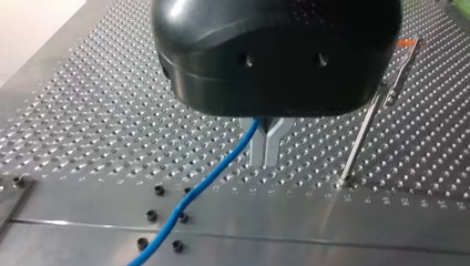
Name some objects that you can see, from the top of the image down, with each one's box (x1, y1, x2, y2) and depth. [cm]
- silver metal rod: [338, 85, 388, 184]; 29.9 cm
- black screw: [12, 176, 25, 188]; 33.7 cm
- black screw: [154, 185, 164, 196]; 34.8 cm
- black screw: [146, 209, 157, 223]; 32.6 cm
- black screw: [178, 213, 188, 224]; 32.2 cm
- black screw: [136, 237, 149, 252]; 30.4 cm
- black screw: [172, 241, 184, 253]; 29.9 cm

